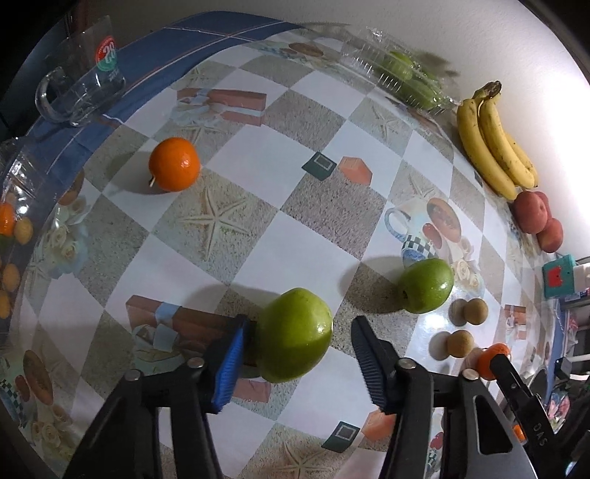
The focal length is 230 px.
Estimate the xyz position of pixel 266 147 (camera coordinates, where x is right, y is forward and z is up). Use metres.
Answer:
(-0.026, 0.160, 0.088)

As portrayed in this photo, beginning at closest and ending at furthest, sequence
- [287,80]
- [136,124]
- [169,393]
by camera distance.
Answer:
1. [169,393]
2. [136,124]
3. [287,80]

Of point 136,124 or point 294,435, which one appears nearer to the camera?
point 294,435

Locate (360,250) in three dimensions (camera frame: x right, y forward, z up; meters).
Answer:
(0.044, 0.157, 0.007)

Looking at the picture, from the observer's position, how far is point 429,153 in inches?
8.11

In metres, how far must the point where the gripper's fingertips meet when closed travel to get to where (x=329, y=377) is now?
0.046

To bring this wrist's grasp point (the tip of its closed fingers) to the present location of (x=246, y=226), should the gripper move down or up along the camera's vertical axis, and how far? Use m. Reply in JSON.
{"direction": "up", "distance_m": 0.057}

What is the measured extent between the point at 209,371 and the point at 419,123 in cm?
32.3

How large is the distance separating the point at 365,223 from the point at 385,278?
0.043 metres

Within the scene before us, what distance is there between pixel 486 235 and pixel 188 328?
12.35 inches

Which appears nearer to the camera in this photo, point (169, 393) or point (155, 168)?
point (169, 393)

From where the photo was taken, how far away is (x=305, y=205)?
0.156 meters

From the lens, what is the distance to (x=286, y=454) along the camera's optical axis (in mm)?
111

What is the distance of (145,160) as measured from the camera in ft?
0.446

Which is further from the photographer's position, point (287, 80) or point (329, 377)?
point (287, 80)

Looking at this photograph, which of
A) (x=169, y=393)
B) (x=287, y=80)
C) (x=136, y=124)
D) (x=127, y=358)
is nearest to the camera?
(x=169, y=393)

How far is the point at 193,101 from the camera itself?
0.516 ft

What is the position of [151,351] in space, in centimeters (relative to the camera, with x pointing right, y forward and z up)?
(-9.1, 10.9, -5.6)

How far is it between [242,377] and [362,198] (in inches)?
6.01

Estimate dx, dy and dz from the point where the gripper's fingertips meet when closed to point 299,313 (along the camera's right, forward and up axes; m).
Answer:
(0.000, -0.027, 0.010)

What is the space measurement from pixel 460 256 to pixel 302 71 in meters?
0.263

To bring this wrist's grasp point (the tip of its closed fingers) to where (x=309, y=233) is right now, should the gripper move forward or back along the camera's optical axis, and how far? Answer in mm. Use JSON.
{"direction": "forward", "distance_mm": 21}

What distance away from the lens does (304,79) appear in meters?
0.189

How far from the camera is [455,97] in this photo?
0.194 metres

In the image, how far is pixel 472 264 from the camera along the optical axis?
18.6 centimetres

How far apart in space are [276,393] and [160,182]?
148 millimetres

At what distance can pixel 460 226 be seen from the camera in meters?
0.193
